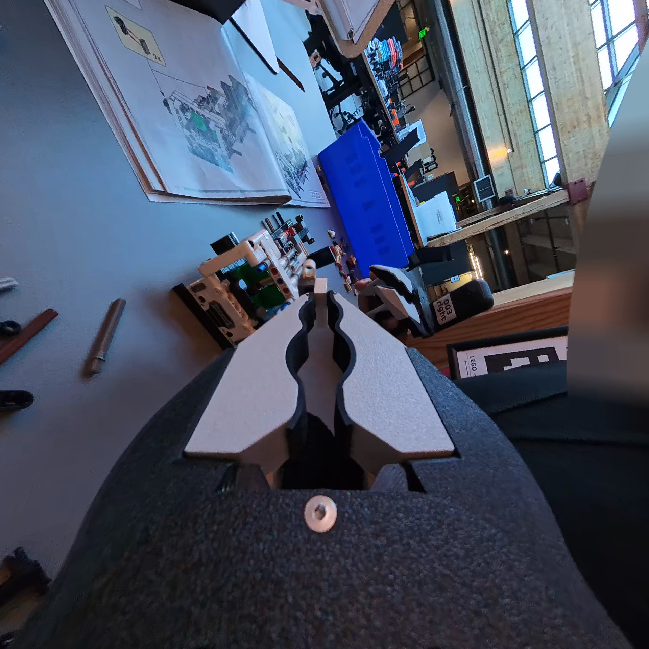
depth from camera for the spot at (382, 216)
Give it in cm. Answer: I'd say 53.5 centimetres.
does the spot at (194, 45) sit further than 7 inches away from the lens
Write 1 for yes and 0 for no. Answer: 1
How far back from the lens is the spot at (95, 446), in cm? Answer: That's 13.0 centimetres.
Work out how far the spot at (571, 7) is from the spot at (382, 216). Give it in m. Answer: Best guess: 6.019 metres.
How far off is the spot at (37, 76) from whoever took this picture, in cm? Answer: I'd estimate 14.9 centimetres.
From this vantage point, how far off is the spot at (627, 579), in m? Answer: Roughly 0.183 metres.
